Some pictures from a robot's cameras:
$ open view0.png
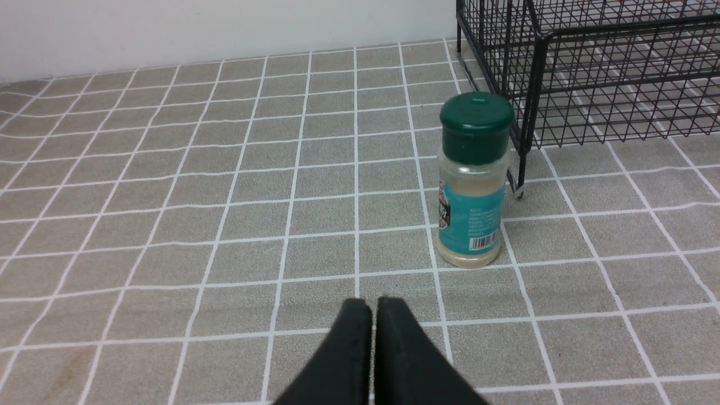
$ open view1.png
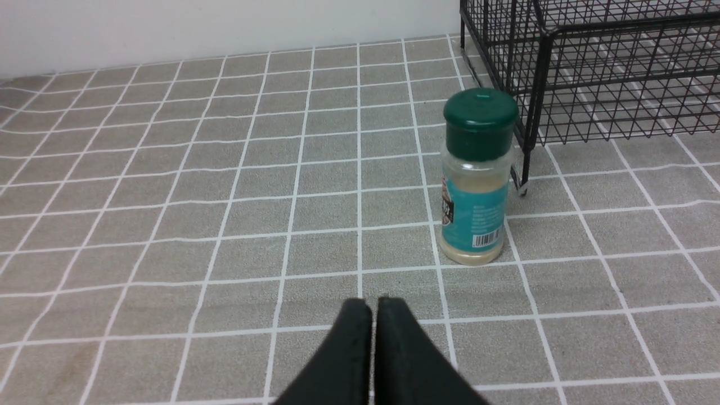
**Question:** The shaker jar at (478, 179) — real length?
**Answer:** 0.106 m

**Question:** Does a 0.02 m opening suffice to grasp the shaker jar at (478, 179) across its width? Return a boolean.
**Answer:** false

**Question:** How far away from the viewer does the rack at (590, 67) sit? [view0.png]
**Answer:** 0.467 m

